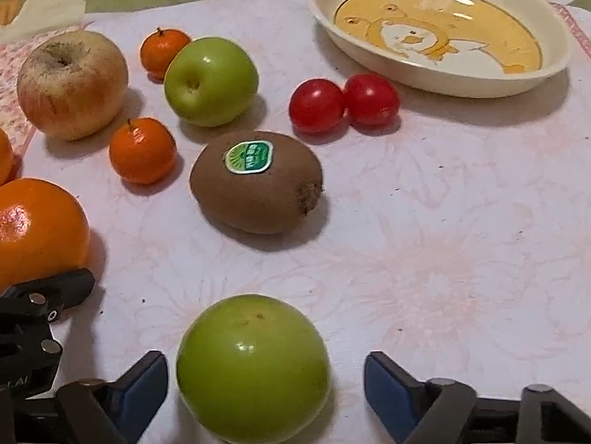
> If a point cloud filter discards everything nearer than a cutoff distance, which of the green apple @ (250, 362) or the kiwi could survive while the other is cut?
The kiwi.
> At a constant speed, which of the kiwi or the green apple would the camera reach sooner if heading straight for it?
The green apple.
